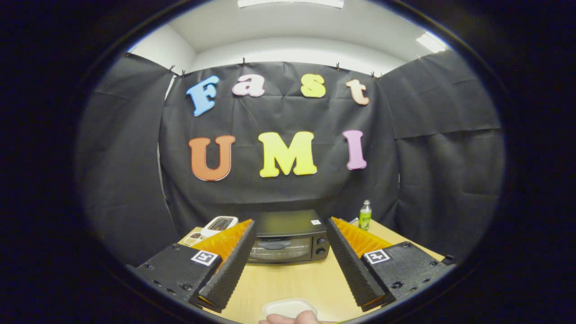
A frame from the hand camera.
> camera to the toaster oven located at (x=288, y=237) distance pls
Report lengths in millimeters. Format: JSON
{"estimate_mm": 419}
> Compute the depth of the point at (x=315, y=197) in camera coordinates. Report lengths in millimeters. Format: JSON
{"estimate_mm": 864}
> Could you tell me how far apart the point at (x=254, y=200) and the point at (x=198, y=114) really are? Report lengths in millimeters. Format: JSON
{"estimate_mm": 750}
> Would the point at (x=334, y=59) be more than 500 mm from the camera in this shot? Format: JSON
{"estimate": true}
